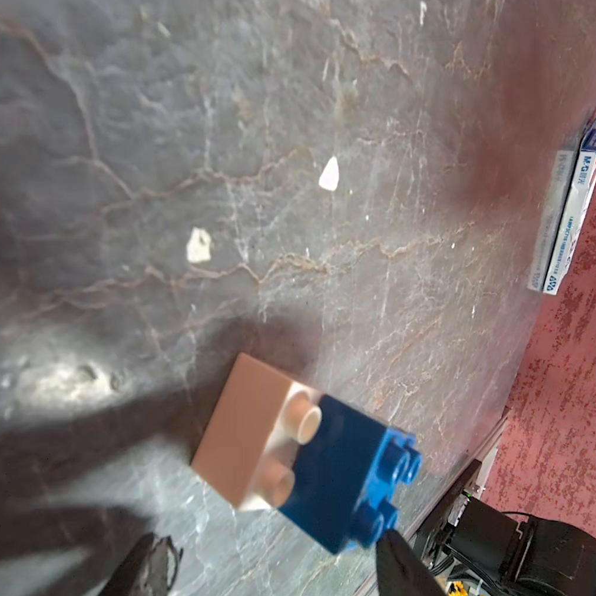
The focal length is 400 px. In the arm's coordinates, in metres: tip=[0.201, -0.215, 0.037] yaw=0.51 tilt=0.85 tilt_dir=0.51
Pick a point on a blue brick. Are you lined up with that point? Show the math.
Blue brick: at (346, 471)
Spot straight below the gripper: (199, 490)
Gap right in the image ≈ 0.020 m
Gap up in the image ≈ 0.014 m
Image right, in the arm's axes = (cos(yaw), sin(yaw)) = (cos(0.51), sin(0.51)) = (0.873, 0.488)
Image up, in the arm's axes = (-sin(yaw), cos(yaw)) = (-0.488, 0.873)
Move = gap right × image right + gap up × image up = 0.020 × (0.873, 0.488) + 0.014 × (-0.488, 0.873) = (0.011, 0.022) m
New position = tip + move = (0.201, -0.215) + (0.011, 0.022) = (0.212, -0.193) m
Distance to move = √(0.011² + 0.022²) = 0.025 m
Lined up (within 0.02 m)? 0.025 ≥ 0.02, so no
